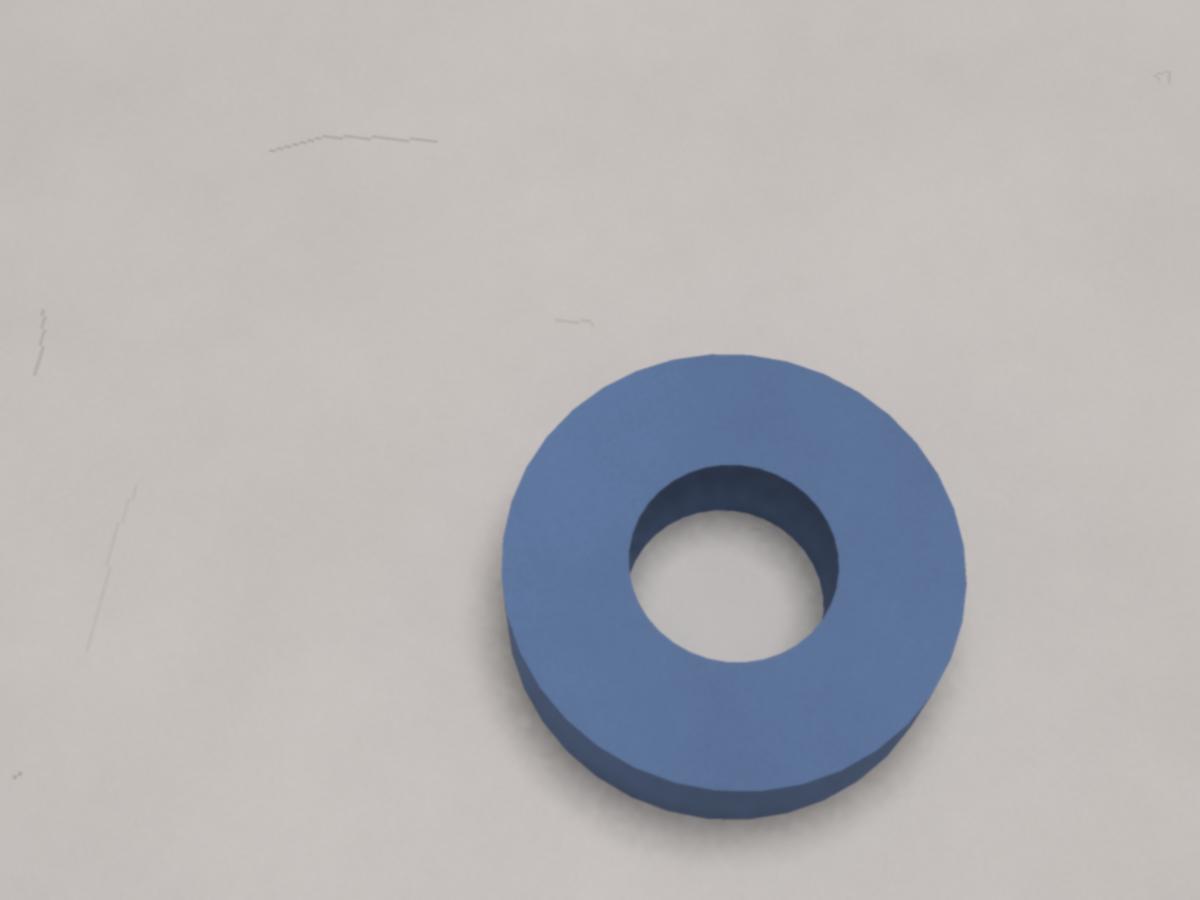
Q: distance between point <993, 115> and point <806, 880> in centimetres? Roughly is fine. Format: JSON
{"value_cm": 14}
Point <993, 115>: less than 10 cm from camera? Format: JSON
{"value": false}
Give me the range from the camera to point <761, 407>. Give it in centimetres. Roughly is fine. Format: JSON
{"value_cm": 28}
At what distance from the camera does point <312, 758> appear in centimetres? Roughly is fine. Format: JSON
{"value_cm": 27}
